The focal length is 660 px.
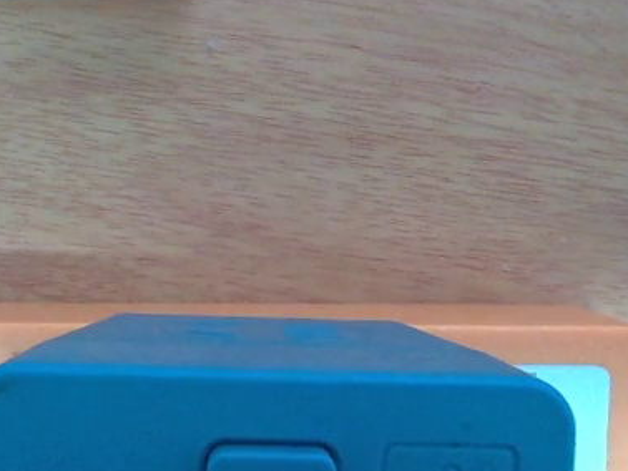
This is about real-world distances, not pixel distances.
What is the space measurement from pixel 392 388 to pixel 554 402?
0.01 m

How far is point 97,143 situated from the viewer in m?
0.15

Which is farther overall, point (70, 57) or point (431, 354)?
point (70, 57)

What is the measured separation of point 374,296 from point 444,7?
0.07m

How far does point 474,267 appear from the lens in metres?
0.15

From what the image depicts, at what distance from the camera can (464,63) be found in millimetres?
153

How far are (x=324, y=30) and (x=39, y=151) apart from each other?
0.231ft

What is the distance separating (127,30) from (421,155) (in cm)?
7.2

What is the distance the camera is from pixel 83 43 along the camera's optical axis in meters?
0.15

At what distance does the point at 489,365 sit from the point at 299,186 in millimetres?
88

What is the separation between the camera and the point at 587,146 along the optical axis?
15.6 cm

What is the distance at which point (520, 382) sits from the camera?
6.2cm

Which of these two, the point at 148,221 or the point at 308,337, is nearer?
the point at 308,337

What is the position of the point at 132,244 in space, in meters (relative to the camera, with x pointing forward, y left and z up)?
(0.147, 0.042, -0.002)

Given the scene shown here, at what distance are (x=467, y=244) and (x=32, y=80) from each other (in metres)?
0.11

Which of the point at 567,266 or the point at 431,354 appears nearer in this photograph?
the point at 431,354

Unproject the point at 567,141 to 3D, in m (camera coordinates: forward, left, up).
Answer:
(0.155, -0.057, 0.021)

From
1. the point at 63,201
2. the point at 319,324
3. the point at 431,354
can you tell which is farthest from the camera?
the point at 63,201

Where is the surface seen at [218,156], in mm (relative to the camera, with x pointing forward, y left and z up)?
(149, 22, 18)

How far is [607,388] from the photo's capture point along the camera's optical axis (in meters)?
0.12

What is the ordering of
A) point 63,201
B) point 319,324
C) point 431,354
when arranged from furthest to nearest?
point 63,201
point 319,324
point 431,354

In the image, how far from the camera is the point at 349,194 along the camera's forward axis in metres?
0.15

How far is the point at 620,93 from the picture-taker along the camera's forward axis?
0.16 metres
